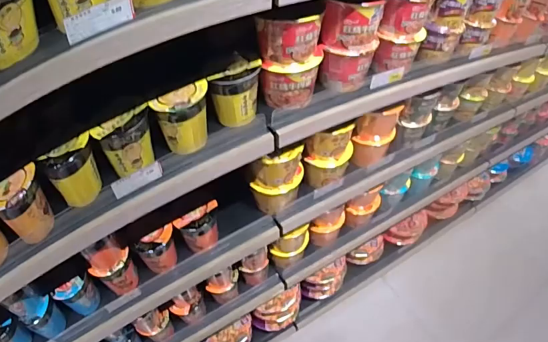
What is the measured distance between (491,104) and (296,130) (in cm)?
82.8

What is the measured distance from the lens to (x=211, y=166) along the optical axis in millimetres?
739

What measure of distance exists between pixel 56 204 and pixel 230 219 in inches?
16.70

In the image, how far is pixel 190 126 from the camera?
0.696 meters

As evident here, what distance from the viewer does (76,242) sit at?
67.4cm

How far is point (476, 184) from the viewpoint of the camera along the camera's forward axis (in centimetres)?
158.2

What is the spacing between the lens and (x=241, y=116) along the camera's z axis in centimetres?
75.1

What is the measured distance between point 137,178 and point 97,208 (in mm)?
89

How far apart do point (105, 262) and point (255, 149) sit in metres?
0.376

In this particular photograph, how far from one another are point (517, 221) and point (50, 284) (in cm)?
185.5

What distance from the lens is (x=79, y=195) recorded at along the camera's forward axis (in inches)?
25.33

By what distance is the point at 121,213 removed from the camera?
683 millimetres

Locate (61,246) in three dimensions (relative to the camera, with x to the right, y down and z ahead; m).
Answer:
(-0.384, 0.114, 0.652)

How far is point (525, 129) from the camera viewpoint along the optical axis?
1599mm

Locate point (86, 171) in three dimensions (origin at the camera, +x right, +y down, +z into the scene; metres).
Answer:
(-0.313, -0.009, 0.635)

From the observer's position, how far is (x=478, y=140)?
53.51 inches

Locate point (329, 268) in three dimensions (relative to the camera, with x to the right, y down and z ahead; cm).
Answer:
(17.6, 31.3, 129.4)
